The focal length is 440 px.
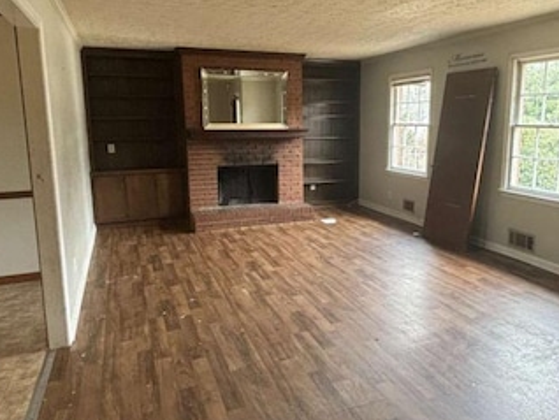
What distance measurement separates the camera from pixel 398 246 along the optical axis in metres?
4.87

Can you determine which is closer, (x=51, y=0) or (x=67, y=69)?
(x=51, y=0)

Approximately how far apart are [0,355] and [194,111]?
3752 millimetres

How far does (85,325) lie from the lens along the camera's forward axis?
3.27 metres

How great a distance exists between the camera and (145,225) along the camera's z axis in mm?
6228

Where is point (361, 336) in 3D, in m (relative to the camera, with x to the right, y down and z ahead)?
(0.56, 0.84, 2.92)

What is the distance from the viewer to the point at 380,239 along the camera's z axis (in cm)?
517

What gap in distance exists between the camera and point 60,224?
2908 mm

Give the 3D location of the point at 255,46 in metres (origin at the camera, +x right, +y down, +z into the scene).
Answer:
(-0.27, -2.11, 5.55)

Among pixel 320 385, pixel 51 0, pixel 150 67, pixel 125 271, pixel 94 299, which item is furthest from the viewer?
pixel 150 67

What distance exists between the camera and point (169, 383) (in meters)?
2.53

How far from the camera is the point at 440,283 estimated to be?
12.4 feet

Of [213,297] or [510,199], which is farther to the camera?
[510,199]

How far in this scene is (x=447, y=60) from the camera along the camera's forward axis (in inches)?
200

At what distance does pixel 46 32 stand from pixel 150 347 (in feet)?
7.02

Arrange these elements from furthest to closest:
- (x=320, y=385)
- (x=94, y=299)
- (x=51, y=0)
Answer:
(x=94, y=299) > (x=51, y=0) > (x=320, y=385)

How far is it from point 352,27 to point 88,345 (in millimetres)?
3602

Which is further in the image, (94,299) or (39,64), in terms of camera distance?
(94,299)

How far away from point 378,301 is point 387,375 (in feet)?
3.31

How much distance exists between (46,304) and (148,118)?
3.97m

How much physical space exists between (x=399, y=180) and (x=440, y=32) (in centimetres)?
220

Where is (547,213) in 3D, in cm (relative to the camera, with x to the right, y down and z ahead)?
(259, 3, 399)

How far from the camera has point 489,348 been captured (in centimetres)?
271
